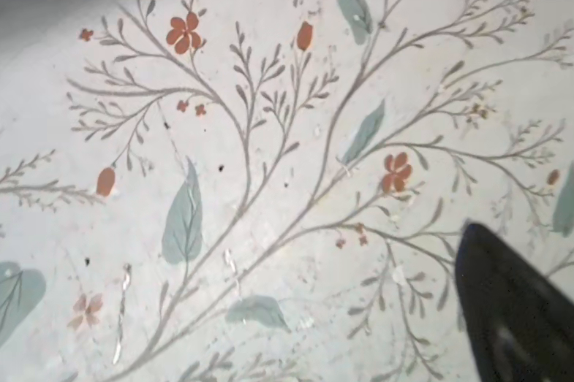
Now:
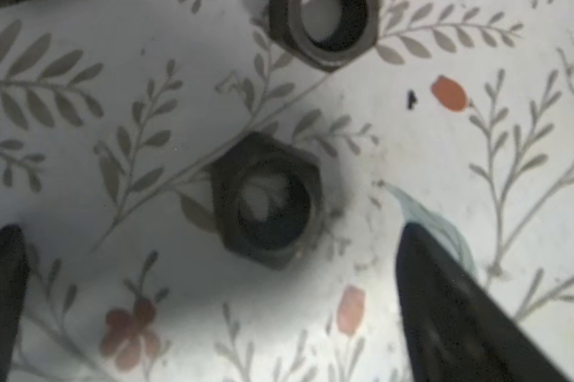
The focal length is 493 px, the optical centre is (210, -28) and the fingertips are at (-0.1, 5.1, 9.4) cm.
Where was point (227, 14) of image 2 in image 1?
out of view
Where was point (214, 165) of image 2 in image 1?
out of view
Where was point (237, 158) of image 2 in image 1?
out of view
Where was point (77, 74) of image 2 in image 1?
out of view
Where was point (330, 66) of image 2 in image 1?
out of view
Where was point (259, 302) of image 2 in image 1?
[256, 24]
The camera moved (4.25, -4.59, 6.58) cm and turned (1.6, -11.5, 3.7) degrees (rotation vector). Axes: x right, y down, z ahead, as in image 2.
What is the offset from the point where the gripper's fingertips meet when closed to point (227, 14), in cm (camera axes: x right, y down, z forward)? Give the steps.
Match in image 1: out of view, so can't triangulate
Estimated depth ≈ 10.8 cm
Right of the camera = (x − centre x) × depth / focal length = (227 − 210) × 10.8 / 493 = 0.4 cm
Down from the camera = (y − centre y) × depth / focal length = (14 − (-28)) × 10.8 / 493 = 0.9 cm
From the fingertips = (right, down, depth) − fingertips = (0.4, 0.9, 10.8) − (-0.1, 5.1, 9.4) = (0.5, -4.2, 1.4) cm
Between the fingers? no
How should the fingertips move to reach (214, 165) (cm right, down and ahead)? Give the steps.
Match in image 1: out of view, so can't triangulate
Estimated depth ≈ 10.5 cm
Right of the camera ≈ 0.1 cm
Down from the camera ≈ 3.9 cm
From the fingertips = (right, down, depth) − fingertips = (0.1, 3.9, 10.5) − (-0.1, 5.1, 9.4) = (0.2, -1.2, 1.1) cm
Between the fingers? no
